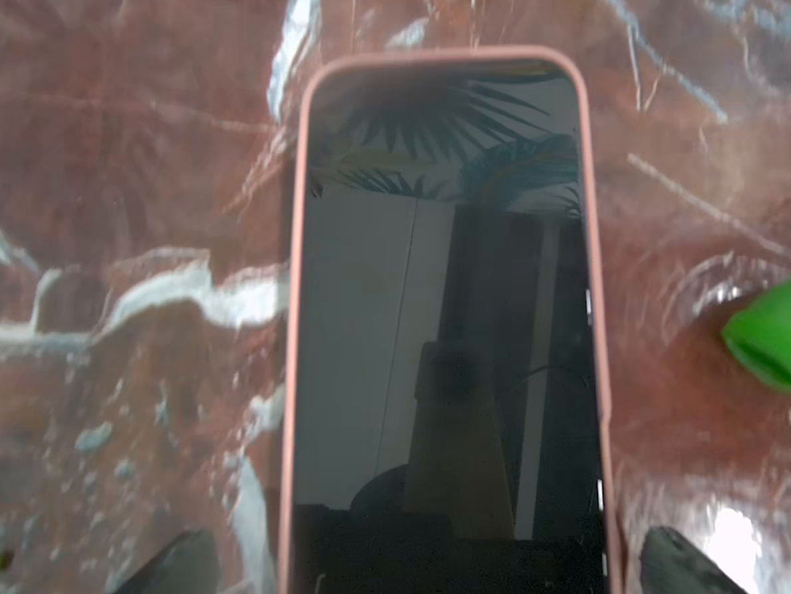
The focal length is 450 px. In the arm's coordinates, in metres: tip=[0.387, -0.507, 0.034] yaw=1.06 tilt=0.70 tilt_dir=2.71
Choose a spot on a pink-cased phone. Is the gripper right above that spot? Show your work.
Pink-cased phone: at (499, 52)
Going straight down, the gripper lands at: (426, 540)
Error right in the image ~ 0.020 m
Error up in the image ~ 0.112 m
Image right, in the arm's axes = (cos(yaw), sin(yaw)) = (cos(1.06), sin(1.06)) = (0.489, 0.872)
Image up, in the arm's axes = (-sin(yaw), cos(yaw)) = (-0.872, 0.489)
Move = error right * image right + error up * image up = 0.020 * (0.489, 0.872) + 0.112 * (-0.872, 0.489) = (-0.088, 0.072) m
Target = tip + move = (0.387, -0.507) + (-0.088, 0.072) = (0.299, -0.435) m
Length of the move = sqrt((-0.088)**2 + 0.072**2) = 0.114 m
Lined up (within 0.02 m)? 0.114 >= 0.02, so no
